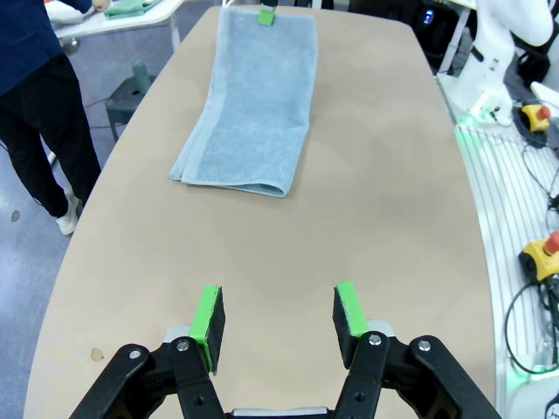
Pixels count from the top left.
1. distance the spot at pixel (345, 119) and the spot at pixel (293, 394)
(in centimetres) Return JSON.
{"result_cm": 43.1}
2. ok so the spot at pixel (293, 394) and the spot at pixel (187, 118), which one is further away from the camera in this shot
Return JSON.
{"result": "spot at pixel (187, 118)"}
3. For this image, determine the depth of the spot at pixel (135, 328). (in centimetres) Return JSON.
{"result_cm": 33.7}
